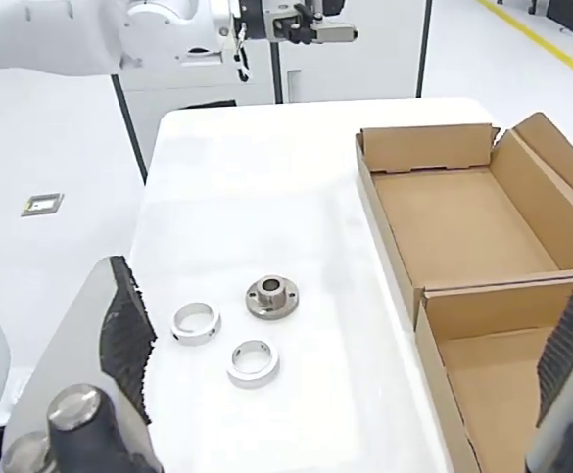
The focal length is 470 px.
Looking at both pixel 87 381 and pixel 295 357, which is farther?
pixel 295 357

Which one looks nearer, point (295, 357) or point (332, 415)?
point (332, 415)

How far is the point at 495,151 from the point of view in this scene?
2.239 ft

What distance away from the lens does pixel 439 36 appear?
3192 mm

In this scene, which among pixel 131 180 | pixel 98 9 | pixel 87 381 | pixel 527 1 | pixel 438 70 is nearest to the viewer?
pixel 87 381

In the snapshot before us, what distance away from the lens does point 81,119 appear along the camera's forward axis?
2.287 metres

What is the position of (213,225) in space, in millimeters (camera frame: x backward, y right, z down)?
(-629, -96, -14)

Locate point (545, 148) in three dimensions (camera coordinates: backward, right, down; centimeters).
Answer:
(-69.8, 40.7, -14.3)

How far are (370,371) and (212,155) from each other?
1.473 ft

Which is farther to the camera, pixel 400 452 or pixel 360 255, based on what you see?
pixel 360 255

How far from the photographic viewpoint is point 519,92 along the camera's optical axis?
246.7 cm

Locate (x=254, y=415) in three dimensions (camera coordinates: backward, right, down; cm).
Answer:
(-42.6, -3.0, 15.5)

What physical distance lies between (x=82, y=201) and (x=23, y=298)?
1.461 feet

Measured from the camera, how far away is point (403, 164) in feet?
2.253

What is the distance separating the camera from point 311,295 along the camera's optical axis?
0.526 metres

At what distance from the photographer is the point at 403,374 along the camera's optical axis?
0.441 metres

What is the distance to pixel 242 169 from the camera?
0.723 meters

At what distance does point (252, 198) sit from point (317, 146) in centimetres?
16.5

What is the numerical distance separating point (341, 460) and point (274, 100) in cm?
97.2

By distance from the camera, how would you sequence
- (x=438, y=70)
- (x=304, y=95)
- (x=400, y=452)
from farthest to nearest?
(x=438, y=70) → (x=304, y=95) → (x=400, y=452)

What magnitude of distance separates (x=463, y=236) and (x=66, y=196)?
63.44 inches

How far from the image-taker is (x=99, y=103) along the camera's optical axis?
2404mm

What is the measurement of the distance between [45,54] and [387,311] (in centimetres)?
49.1
